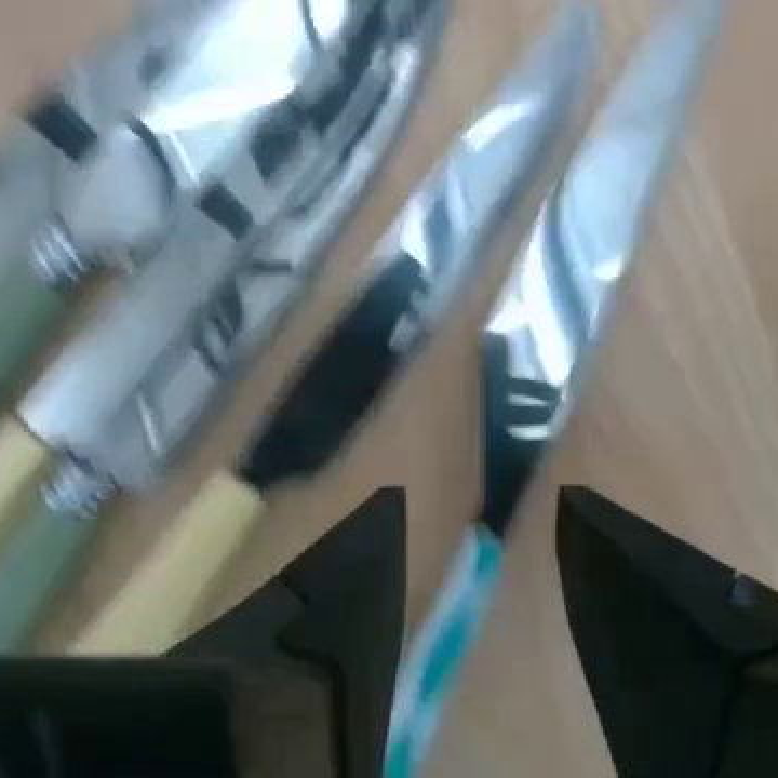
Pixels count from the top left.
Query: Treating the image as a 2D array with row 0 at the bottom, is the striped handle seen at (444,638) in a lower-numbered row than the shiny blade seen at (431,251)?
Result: yes
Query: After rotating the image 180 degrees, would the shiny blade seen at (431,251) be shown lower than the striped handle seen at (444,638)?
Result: yes
